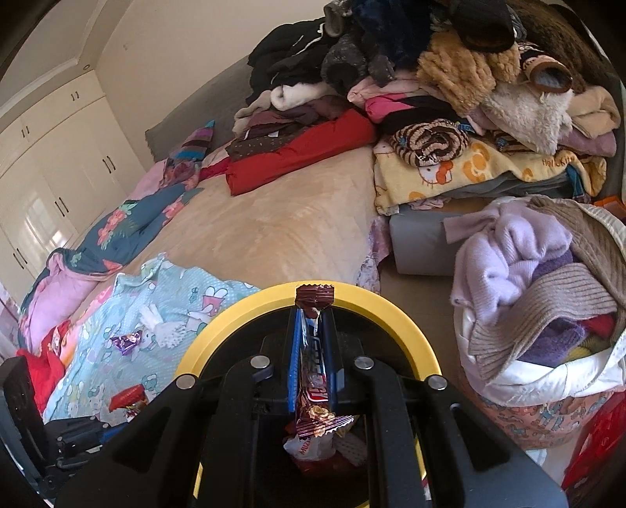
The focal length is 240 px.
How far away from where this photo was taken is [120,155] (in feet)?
6.849

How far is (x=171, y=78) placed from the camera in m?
1.407

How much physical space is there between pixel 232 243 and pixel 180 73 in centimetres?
198.5

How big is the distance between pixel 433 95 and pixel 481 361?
0.613m

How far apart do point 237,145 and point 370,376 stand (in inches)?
33.66

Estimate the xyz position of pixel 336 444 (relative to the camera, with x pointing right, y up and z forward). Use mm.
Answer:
(38, -283, 278)

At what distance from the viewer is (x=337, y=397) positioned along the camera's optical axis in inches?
2.61

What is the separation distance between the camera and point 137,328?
0.386m

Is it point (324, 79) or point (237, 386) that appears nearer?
point (237, 386)

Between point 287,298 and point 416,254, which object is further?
point 416,254

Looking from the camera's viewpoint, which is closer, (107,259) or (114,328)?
(114,328)

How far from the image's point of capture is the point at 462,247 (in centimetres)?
39.4

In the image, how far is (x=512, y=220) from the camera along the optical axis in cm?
31.2

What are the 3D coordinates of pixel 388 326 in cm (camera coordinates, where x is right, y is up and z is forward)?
(7.1, -6.5, 20.8)

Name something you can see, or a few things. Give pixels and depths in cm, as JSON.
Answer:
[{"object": "brown candy-bar wrapper", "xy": [313, 375], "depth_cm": 11.1}]

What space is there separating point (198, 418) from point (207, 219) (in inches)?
29.59

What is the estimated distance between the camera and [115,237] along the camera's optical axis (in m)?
0.790

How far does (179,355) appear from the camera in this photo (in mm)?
297
